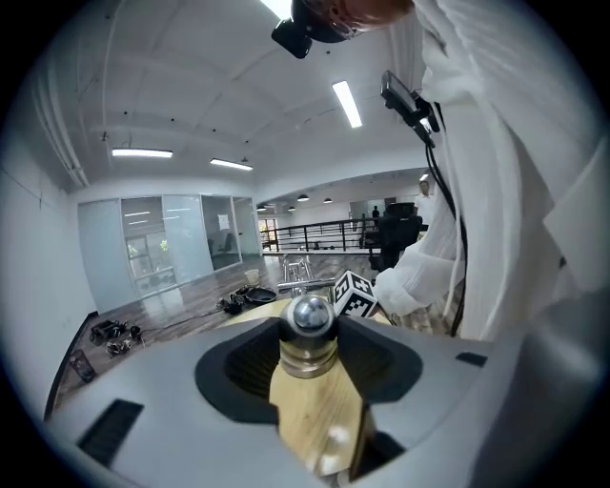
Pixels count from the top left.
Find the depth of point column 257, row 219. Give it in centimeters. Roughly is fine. 528
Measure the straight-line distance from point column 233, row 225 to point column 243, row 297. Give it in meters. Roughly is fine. 3.37
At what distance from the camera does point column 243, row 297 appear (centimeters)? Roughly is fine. 194
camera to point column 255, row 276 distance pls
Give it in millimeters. 2672
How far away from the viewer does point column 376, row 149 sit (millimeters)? 3092
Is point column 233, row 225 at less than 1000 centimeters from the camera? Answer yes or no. Yes
